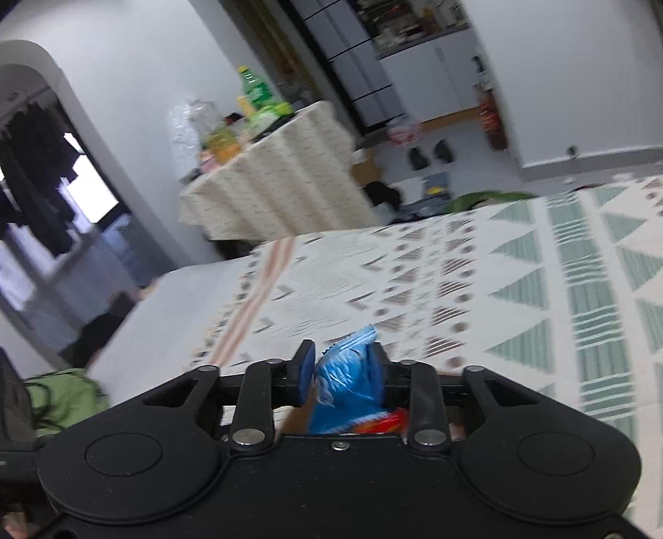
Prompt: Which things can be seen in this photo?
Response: The photo shows a bed with a patterned cover, a cloth-covered table with bottles on it, a blue packet, hanging dark clothes, a pair of dark shoes and a black gripper.

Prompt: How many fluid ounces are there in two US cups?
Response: There are 16 US fluid ounces in two US cups.

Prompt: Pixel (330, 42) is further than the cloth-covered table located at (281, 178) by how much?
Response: 67.0 in

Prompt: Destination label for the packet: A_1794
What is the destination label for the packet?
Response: The destination label for the packet is A_1794.

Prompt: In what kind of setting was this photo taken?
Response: The photo was taken inside a home, beside a bed.

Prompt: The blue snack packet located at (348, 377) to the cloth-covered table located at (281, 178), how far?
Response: 29.3 in

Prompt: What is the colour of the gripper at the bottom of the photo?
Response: Mainly black.

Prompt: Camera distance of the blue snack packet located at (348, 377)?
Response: 4.8 in

